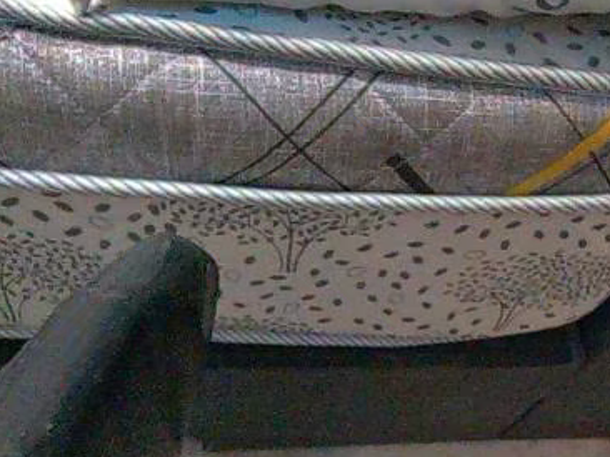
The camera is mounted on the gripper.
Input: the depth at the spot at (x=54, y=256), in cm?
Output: 33.8
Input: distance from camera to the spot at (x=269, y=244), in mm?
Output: 335
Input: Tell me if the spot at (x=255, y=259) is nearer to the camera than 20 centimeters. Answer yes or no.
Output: No.
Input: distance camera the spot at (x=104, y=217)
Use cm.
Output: 31.6
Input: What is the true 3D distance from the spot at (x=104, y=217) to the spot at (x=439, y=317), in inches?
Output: 8.2
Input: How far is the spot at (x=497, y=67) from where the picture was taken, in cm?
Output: 28.3
